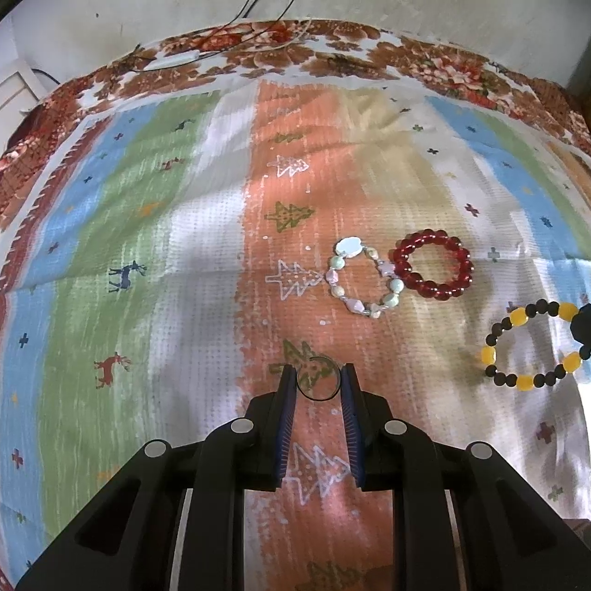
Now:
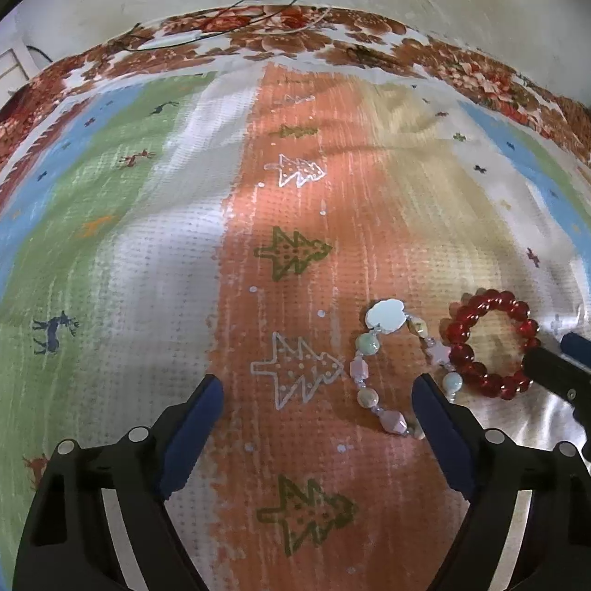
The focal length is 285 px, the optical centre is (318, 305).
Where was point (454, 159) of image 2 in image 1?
[412, 145]
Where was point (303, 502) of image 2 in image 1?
[299, 358]
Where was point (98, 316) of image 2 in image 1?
[162, 261]
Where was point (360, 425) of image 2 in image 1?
[334, 309]
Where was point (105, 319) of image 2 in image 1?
[167, 262]
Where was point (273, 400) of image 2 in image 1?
[279, 295]
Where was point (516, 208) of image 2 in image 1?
[462, 177]
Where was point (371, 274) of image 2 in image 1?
[339, 224]
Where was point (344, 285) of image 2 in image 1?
[322, 231]
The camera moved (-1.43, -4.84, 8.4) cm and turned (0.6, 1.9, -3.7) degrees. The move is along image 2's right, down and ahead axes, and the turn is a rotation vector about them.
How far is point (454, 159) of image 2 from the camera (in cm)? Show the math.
Match in image 1: (412, 145)
Lens distortion: too large to triangulate
Depth ~ 23.5 cm
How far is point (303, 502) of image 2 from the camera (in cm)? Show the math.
Match in image 1: (299, 358)
Lens distortion: too large to triangulate
Depth ~ 9.9 cm
